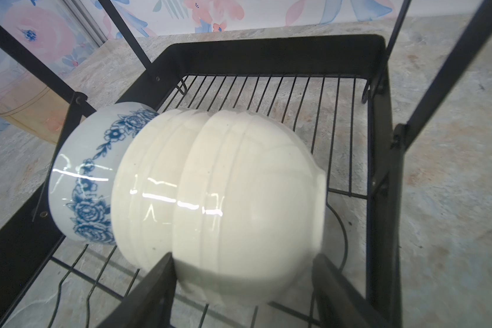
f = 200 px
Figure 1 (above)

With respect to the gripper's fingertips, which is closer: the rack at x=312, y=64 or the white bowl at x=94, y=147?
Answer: the white bowl
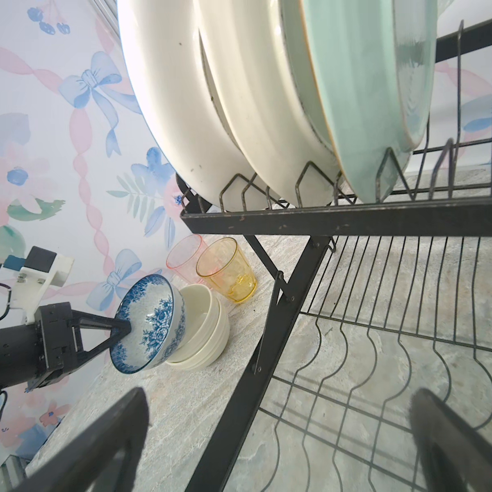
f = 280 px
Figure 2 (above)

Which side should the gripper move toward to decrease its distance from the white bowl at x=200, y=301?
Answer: left
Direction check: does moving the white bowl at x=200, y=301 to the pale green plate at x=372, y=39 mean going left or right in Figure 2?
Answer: right
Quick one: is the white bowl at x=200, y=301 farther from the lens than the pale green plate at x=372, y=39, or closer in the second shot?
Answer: farther
